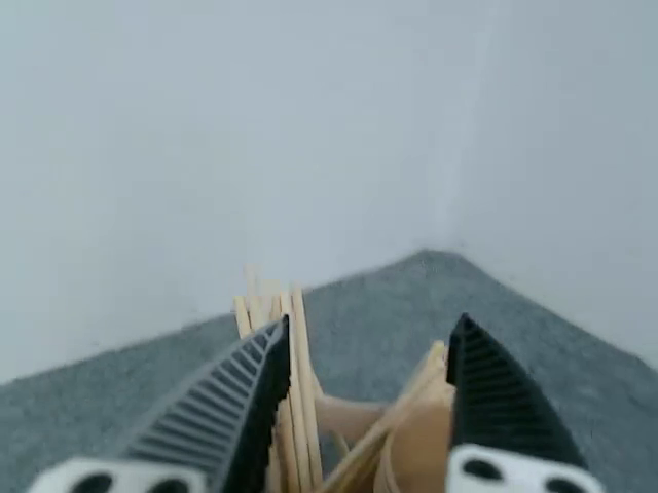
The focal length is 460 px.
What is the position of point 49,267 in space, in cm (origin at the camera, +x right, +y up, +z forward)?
(-23.0, -1.8, 38.6)

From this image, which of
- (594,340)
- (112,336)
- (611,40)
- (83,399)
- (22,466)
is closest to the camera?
(22,466)

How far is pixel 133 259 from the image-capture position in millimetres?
430

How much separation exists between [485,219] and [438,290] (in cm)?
13.9

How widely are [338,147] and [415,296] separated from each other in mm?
225

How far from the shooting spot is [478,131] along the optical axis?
2.188 ft

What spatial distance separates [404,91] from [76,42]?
0.359 m

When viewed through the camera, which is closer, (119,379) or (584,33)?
(119,379)

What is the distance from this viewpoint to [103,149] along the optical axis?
37.2 cm

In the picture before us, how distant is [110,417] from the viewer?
1.286 feet

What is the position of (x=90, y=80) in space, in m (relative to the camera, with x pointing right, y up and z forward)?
(-0.175, 0.123, 0.345)

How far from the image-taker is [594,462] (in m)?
0.411

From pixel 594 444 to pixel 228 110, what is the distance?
17.97 inches

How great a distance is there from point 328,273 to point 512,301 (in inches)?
9.99

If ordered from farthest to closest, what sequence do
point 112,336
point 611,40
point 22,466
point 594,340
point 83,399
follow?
point 594,340 > point 611,40 > point 112,336 > point 83,399 > point 22,466

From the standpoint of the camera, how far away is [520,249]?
25.77 inches

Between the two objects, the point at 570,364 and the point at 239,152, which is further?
the point at 570,364

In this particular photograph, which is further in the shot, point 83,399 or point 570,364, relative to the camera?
point 570,364

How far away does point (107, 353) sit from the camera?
1.497 ft

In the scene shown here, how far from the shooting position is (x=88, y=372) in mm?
433

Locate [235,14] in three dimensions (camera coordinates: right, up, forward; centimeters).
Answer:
(-7.6, 19.3, 38.9)

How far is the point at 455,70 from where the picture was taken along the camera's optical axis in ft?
1.984

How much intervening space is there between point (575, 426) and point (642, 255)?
0.227 meters
